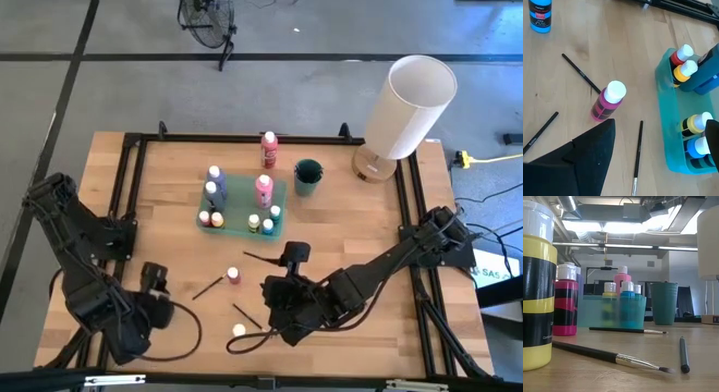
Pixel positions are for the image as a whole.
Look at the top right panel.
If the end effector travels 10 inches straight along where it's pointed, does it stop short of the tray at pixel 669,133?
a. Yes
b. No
b. No
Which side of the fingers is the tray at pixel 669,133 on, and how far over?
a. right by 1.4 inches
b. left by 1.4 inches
a. right by 1.4 inches
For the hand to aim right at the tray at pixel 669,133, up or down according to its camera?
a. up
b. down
b. down
